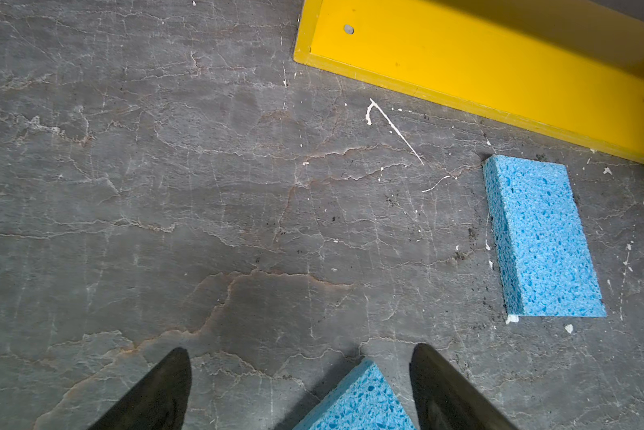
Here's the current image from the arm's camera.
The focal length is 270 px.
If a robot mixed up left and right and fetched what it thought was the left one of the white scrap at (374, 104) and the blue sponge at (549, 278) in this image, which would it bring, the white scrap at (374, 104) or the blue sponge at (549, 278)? the blue sponge
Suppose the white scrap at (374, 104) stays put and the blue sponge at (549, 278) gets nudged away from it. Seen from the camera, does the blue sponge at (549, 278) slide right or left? right
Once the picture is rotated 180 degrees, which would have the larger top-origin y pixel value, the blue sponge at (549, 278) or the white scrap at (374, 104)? the white scrap
